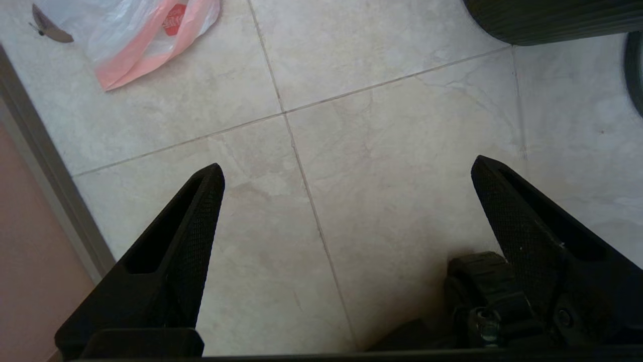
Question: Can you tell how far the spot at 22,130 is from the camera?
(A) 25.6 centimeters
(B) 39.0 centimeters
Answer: B

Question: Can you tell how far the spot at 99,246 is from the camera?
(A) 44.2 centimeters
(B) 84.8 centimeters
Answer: A

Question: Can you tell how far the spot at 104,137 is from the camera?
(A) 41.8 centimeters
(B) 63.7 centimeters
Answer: A

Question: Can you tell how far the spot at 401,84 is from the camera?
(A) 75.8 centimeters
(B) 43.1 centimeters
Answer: B

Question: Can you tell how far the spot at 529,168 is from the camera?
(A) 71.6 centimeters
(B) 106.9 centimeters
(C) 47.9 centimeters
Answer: C

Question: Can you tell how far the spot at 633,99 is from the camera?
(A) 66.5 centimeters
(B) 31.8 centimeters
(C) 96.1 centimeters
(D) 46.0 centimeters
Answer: D

